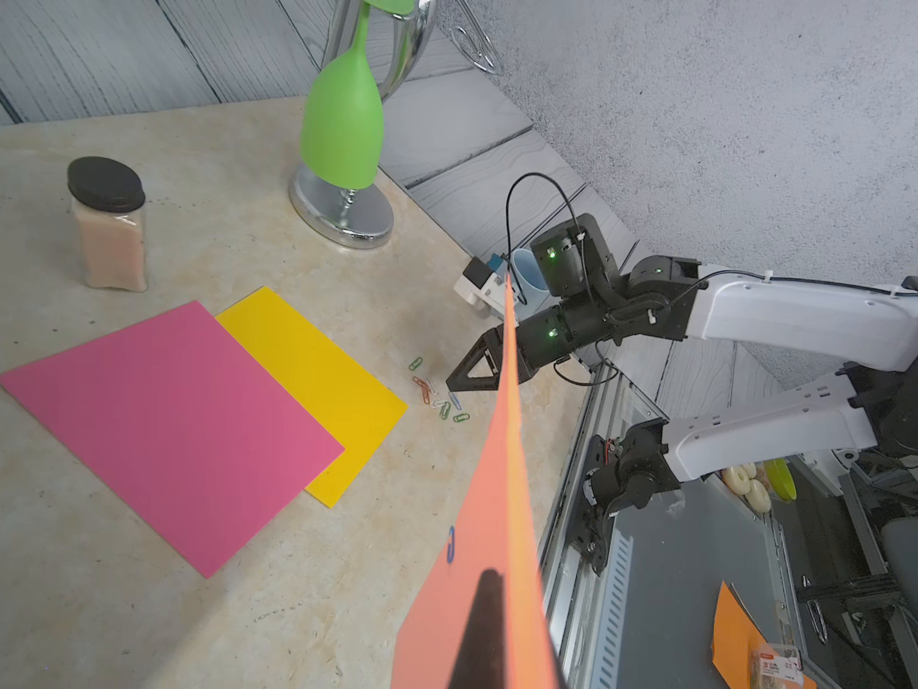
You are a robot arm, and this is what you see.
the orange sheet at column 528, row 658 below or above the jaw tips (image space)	below
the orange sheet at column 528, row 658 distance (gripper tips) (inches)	1.4
